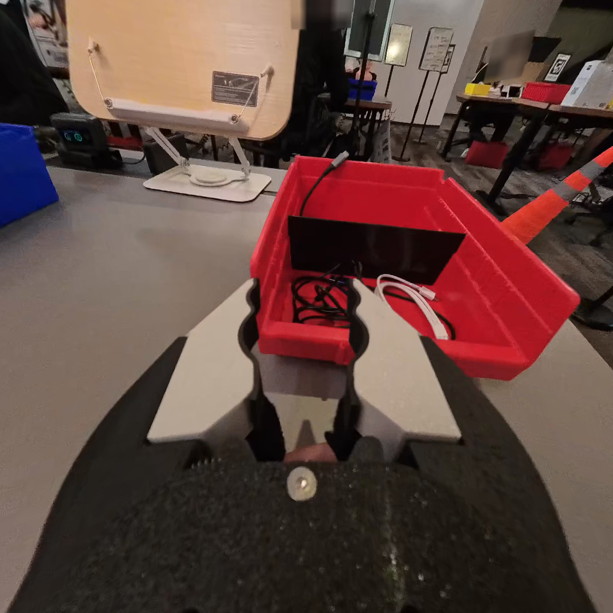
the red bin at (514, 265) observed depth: 21.2 cm
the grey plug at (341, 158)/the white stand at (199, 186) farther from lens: the white stand
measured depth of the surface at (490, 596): 3.7 cm
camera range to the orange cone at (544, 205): 146.2 cm
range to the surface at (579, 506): 17.0 cm
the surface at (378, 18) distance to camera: 134.6 cm
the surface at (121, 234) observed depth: 37.5 cm
